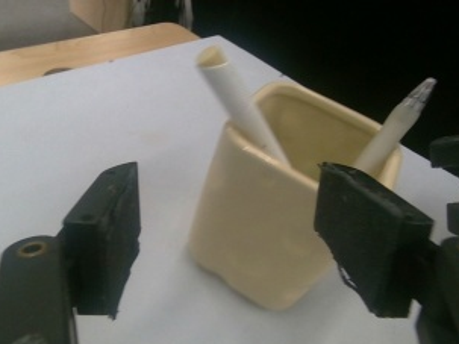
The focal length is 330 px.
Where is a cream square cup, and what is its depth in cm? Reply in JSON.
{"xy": [256, 243], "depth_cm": 17.4}
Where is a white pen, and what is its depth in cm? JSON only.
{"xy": [384, 140], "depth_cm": 16.7}
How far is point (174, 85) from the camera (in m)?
0.382
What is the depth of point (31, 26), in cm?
180.5
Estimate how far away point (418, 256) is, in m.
0.069
